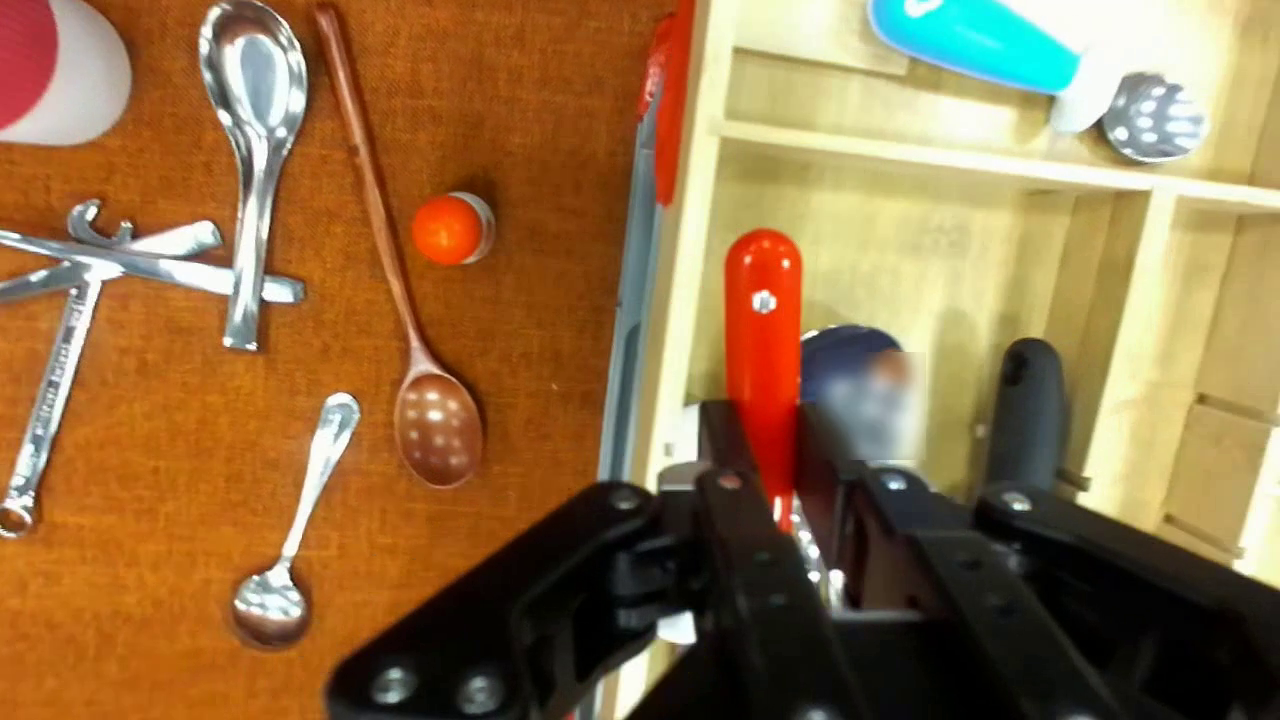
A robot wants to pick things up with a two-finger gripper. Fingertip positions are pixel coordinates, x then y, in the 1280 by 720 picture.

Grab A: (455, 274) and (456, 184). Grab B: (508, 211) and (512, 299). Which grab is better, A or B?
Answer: A

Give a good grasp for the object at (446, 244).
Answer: [[451, 172], [456, 284]]

